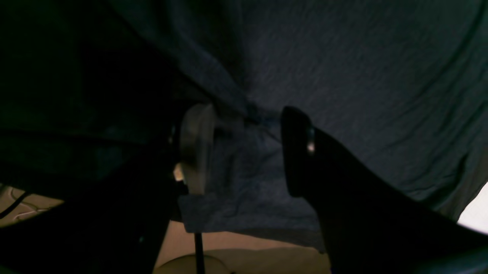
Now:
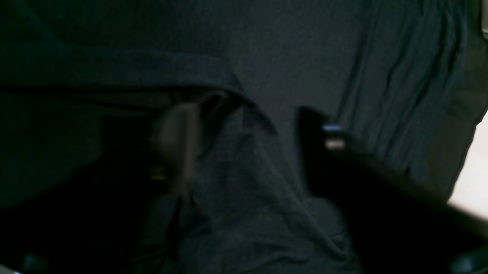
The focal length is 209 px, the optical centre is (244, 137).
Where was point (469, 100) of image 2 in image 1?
out of view
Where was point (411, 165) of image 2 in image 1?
[469, 155]
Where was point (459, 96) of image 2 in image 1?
out of view
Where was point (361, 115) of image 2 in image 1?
[466, 75]
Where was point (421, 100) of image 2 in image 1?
out of view
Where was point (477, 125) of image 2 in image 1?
out of view
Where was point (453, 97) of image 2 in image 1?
out of view
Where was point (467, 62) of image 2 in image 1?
out of view
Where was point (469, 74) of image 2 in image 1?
out of view
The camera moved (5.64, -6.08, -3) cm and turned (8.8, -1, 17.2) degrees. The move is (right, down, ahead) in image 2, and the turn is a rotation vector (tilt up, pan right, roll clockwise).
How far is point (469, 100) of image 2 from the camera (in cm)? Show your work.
Match in image 1: out of view, so can't triangulate
Estimated depth ≈ 29.6 cm
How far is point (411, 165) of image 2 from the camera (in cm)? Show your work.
Match in image 1: (469, 155)
Lens distortion: too large to triangulate
Estimated depth ≈ 27.6 cm
